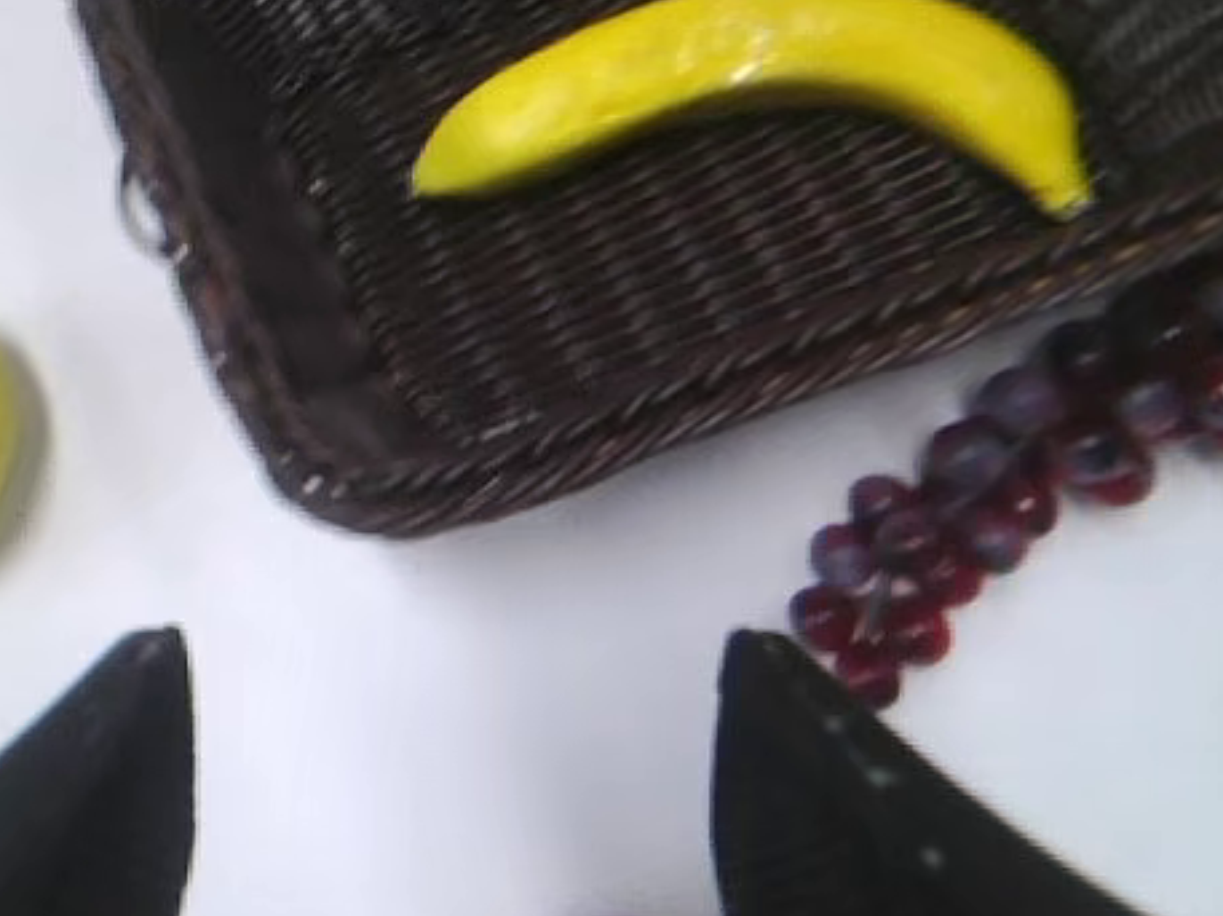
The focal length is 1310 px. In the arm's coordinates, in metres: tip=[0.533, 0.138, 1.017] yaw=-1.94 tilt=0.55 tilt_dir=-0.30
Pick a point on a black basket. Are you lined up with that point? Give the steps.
Black basket: at (231, 312)
Going straight down, the gripper lands at: (474, 665)
Gap right in the picture ~ -0.061 m
Gap up in the picture ~ 0.087 m
Picture right, in the arm's axes = (cos(yaw), sin(yaw)) = (cos(-1.94), sin(-1.94)) = (-0.361, -0.933)
Picture up, in the arm's axes = (-sin(yaw), cos(yaw)) = (0.933, -0.361)
Move = gap right * picture right + gap up * picture up = -0.061 * (-0.361, -0.933) + 0.087 * (0.933, -0.361) = (0.103, 0.026) m
Goal = tip + move = (0.533, 0.138) + (0.103, 0.026) = (0.636, 0.164) m
Distance to move = sqrt(0.103**2 + 0.026**2) = 0.106 m
Lined up (within 0.02 m)? 0.106 >= 0.02, so no
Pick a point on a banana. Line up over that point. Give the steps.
Banana: at (766, 65)
Going straight down, the gripper lands at: (474, 665)
Gap right in the picture ~ 0.082 m
Gap up in the picture ~ 0.169 m
Picture right, in the arm's axes = (cos(yaw), sin(yaw)) = (cos(-1.94), sin(-1.94)) = (-0.361, -0.933)
Picture up, in the arm's axes = (-sin(yaw), cos(yaw)) = (0.933, -0.361)
Move = gap right * picture right + gap up * picture up = 0.082 * (-0.361, -0.933) + 0.169 * (0.933, -0.361) = (0.128, -0.138) m
Goal = tip + move = (0.533, 0.138) + (0.128, -0.138) = (0.661, 0.000) m
Distance to move = sqrt(0.128**2 + (-0.138)**2) = 0.188 m
Lined up before moving (within 0.02 m)? 0.188 >= 0.02, so no
